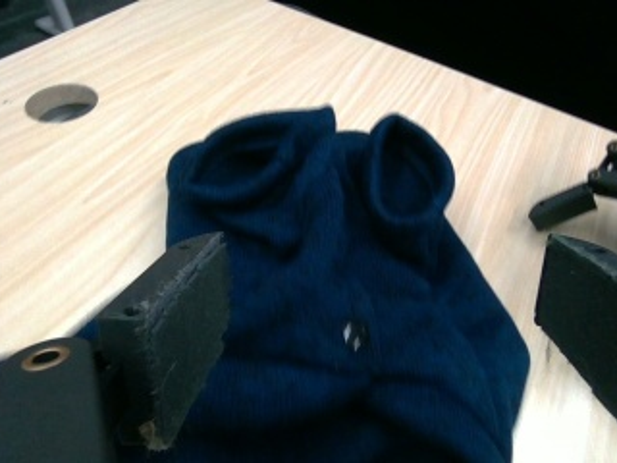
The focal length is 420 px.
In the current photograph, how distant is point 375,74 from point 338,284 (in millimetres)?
254

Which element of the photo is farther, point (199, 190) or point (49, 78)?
point (49, 78)

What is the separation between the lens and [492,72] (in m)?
1.104

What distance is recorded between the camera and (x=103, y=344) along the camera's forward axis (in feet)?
0.220

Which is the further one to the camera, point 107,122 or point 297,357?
point 107,122

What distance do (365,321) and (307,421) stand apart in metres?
0.052

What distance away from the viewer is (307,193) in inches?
9.49

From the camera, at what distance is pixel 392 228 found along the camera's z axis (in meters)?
0.224

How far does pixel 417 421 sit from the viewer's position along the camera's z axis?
167 mm

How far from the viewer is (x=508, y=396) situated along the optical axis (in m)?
0.193

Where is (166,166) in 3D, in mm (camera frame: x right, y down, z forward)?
(-98, -45, 301)

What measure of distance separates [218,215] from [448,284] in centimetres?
13.8

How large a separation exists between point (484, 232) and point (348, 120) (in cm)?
14.3

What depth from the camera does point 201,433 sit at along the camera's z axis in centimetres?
18.0

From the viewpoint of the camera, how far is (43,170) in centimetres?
29.4

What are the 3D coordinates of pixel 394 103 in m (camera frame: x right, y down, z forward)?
(0.076, -0.113, 0.364)

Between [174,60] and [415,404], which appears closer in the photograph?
[415,404]

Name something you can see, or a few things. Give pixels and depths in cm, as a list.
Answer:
- garment [353,319]: 20.0 cm
